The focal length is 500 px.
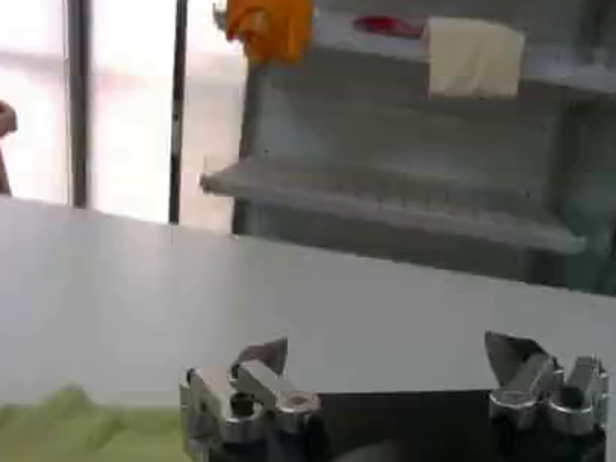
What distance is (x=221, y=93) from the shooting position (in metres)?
1.760

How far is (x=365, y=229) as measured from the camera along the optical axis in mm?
1545

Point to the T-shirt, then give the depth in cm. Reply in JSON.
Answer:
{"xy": [34, 449], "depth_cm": 28.2}

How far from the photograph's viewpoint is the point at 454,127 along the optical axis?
4.686ft

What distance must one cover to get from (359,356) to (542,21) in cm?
130.9

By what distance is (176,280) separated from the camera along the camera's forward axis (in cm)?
49.9

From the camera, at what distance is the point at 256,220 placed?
160.6 centimetres

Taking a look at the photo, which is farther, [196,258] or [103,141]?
[103,141]

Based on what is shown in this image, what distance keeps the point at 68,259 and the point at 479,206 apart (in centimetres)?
99.1

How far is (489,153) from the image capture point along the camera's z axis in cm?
142.5

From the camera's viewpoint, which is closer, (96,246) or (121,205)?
(96,246)

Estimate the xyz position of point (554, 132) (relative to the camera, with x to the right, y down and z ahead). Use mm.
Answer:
(712, -285, 1369)

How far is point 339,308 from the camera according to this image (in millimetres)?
475

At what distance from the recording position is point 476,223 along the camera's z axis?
3.663 feet

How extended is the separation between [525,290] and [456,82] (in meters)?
0.621

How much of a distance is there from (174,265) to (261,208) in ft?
3.470

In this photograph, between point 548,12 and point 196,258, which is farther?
point 548,12

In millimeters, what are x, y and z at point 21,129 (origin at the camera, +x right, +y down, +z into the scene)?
(-1058, -378, 2040)
